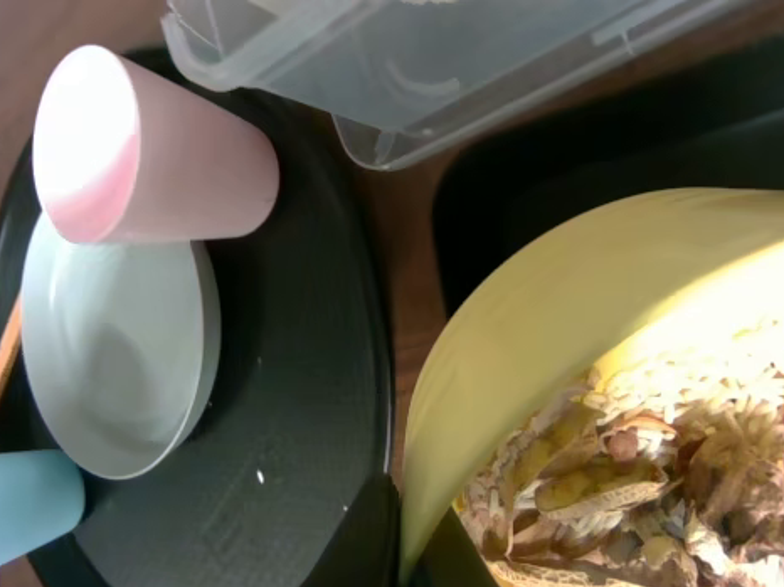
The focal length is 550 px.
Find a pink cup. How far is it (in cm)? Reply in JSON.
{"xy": [153, 167], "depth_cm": 20.4}
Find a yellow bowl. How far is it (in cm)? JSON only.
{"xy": [653, 274], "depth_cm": 6.9}
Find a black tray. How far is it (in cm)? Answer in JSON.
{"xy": [194, 535], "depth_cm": 31.2}
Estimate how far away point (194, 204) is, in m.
0.230
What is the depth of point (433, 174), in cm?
23.1
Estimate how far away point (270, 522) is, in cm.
28.1
